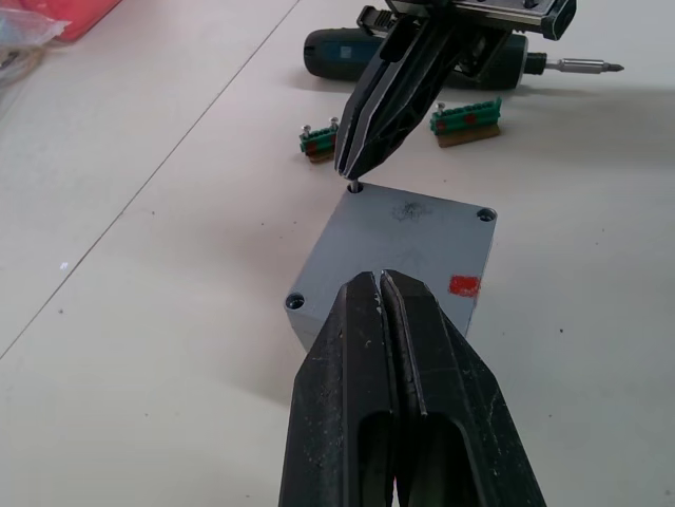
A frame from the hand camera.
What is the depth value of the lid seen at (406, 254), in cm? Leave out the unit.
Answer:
17.4
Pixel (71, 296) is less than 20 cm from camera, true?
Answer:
No.
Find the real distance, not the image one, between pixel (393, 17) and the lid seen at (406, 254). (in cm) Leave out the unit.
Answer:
10.6
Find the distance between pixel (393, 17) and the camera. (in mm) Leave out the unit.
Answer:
185
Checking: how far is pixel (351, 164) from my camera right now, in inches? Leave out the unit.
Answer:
7.4
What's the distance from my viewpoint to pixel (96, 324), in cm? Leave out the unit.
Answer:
24.8
